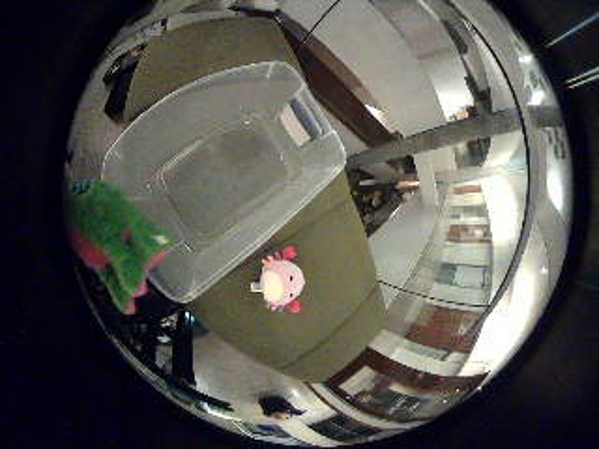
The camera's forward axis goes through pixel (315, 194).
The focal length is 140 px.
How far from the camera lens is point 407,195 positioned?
5285mm

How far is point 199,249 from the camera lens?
257 millimetres

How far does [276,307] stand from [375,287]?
630mm

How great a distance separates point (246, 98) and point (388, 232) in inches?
168.07

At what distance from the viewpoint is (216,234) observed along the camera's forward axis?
11.85 inches

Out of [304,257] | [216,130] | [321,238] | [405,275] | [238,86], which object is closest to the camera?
[238,86]

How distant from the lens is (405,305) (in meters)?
1.604

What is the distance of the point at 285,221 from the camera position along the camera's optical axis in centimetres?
23.3

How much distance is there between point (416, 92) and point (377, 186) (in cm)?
390.8

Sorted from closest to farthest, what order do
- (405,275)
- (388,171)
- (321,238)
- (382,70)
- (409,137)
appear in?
(321,238) < (405,275) < (382,70) < (409,137) < (388,171)

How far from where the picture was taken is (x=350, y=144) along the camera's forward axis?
490.6 cm

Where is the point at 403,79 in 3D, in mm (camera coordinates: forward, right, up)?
(2495, 2121, 2752)

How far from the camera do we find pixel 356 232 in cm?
61.0

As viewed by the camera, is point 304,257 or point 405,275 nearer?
point 304,257

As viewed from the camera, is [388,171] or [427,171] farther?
[388,171]

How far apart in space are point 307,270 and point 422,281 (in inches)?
114.26

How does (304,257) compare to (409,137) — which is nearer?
(304,257)

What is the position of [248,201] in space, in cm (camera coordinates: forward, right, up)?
(36.4, -19.1, -2.7)

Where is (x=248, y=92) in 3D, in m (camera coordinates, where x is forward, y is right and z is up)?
(0.280, -0.171, 0.244)

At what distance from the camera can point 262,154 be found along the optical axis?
0.397 m

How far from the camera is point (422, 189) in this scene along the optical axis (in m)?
4.231

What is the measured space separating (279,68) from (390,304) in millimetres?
2879

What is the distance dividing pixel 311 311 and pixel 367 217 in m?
5.050
